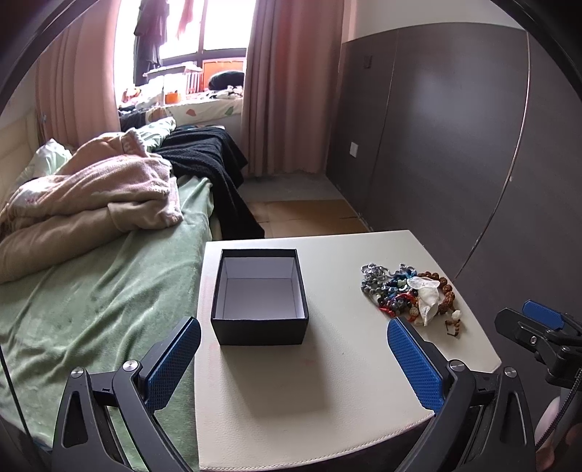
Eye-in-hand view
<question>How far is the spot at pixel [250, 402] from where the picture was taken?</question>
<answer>Looking through the camera, the spot at pixel [250, 402] is about 19.3 cm away.</answer>
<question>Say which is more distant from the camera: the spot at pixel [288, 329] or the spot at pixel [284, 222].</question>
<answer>Looking at the spot at pixel [288, 329] and the spot at pixel [284, 222], the one further back is the spot at pixel [284, 222].</answer>
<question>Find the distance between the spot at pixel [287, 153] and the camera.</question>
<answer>The spot at pixel [287, 153] sits 152.7 cm from the camera.</answer>
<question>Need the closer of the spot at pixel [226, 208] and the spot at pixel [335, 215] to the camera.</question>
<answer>For the spot at pixel [226, 208] versus the spot at pixel [335, 215], closer to the camera is the spot at pixel [226, 208].</answer>
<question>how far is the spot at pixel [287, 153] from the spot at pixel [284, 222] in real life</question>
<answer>The distance of the spot at pixel [284, 222] from the spot at pixel [287, 153] is about 63.5 cm.</answer>
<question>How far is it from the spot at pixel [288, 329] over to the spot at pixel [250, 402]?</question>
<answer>The straight-line distance between the spot at pixel [288, 329] and the spot at pixel [250, 402] is 9.2 cm.</answer>
